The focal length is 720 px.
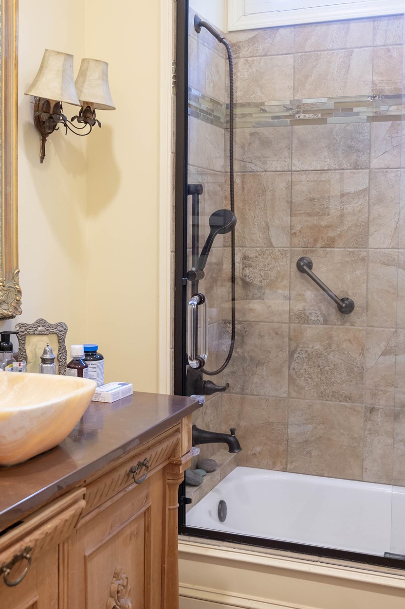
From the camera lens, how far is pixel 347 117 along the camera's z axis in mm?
2761

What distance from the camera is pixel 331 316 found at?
9.28ft

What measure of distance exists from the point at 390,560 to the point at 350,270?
1.07 meters

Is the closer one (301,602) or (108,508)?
(108,508)

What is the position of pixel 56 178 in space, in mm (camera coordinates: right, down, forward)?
(-471, -407, 2293)

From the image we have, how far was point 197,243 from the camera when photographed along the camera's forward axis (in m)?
2.56

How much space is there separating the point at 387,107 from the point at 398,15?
0.33 metres

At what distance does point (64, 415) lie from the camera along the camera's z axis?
133cm

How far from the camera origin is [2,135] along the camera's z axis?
1.95m

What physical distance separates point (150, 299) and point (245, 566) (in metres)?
0.91

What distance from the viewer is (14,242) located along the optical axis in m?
2.03

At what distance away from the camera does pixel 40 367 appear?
193 cm

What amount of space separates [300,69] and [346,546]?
1.76 m

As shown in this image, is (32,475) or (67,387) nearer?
(32,475)

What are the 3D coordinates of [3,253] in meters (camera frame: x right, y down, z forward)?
(-0.55, -0.14, 1.98)

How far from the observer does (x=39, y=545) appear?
1229mm

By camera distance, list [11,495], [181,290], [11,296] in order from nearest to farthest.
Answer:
[11,495] < [11,296] < [181,290]

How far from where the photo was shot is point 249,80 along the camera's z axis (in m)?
2.81

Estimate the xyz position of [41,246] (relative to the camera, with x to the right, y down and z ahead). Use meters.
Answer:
(-0.50, -0.18, 2.23)

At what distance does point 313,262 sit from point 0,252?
4.29 feet

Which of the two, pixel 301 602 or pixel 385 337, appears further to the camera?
pixel 385 337

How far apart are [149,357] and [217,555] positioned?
2.23 ft

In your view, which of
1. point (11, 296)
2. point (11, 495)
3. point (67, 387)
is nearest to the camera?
point (11, 495)
